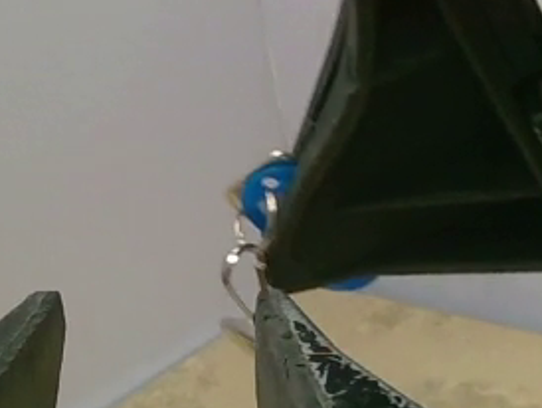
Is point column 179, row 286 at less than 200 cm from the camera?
Yes
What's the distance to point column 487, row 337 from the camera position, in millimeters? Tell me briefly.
From where the picture was taken, point column 487, row 337 is about 796 mm away.
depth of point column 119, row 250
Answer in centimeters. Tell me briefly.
From where the picture was taken, point column 119, row 250 is about 81.7 cm away.
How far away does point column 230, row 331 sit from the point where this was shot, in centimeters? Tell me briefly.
Point column 230, row 331 has a depth from the camera of 89.8 cm.
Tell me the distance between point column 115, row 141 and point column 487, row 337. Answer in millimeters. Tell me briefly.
The distance separating point column 115, row 141 and point column 487, row 337 is roughly 428 mm.
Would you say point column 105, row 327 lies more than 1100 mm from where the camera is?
No
